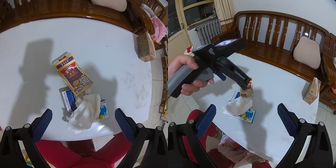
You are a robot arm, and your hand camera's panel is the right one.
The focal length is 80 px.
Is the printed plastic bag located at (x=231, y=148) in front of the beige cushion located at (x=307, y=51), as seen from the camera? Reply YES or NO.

YES

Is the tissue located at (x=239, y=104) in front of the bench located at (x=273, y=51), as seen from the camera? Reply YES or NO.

YES

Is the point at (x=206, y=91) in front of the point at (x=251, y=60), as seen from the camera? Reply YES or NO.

YES

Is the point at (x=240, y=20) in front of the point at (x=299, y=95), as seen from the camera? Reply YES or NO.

NO

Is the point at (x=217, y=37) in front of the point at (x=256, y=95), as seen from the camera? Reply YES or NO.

NO

